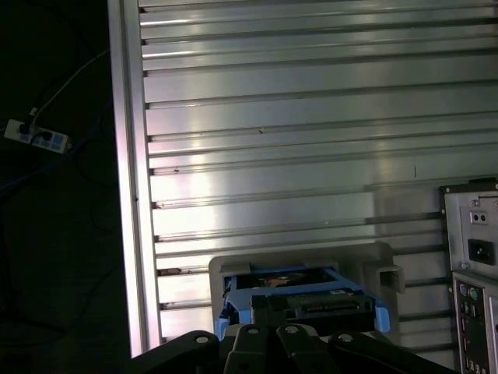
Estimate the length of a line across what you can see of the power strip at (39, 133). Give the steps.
True size ≈ 7.1 cm
Edge pixels: (36, 145), (41, 127)
Size in the image = √((41 - 36)² + (145 - 127)²) = 19 px
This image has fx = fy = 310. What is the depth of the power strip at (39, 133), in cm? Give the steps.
Depth = focal length × true size / size in the image = 310 × 7.1 / 19 = 115.8 cm
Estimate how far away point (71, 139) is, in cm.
118.5
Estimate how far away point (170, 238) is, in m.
0.368
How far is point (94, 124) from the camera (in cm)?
119.2
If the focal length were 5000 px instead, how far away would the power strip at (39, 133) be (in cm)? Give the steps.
Depth = focal length × true size / size in the image = 5000 × 7.1 / 19 = 1868.4 cm
